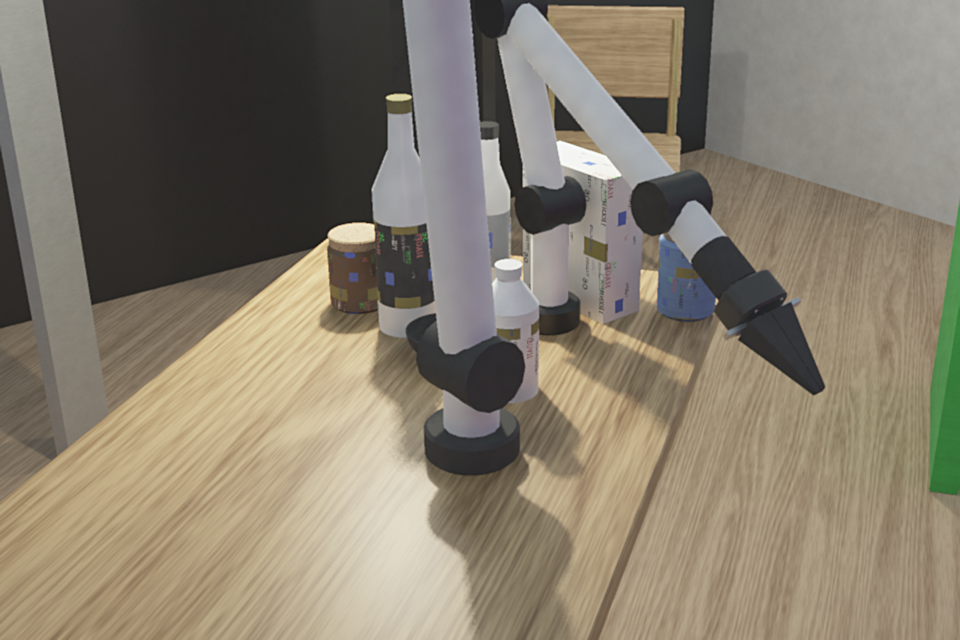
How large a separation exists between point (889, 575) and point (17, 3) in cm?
217.1

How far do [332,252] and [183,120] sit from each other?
2.393 meters

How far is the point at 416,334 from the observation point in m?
1.527

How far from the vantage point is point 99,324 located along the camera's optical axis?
146.33 inches

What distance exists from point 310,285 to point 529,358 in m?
0.456

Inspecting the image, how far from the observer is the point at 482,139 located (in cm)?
161.4

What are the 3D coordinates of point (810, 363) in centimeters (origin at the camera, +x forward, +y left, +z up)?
(125.1, -33.6, -4.4)

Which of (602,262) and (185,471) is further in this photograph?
(602,262)

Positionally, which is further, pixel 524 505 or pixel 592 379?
pixel 592 379

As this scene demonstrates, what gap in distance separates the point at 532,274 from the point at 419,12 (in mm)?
548

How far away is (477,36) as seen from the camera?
351.3cm

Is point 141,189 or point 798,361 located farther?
point 141,189

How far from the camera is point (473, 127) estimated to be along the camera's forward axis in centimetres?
112.8

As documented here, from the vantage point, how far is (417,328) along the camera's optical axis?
153.1 centimetres

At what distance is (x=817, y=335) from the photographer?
140.64 inches

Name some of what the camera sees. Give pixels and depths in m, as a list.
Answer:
- jar (352,268): 1.602 m

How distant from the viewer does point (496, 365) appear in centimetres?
122.7

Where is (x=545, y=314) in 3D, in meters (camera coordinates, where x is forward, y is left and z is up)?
(1.551, -0.083, 0.007)
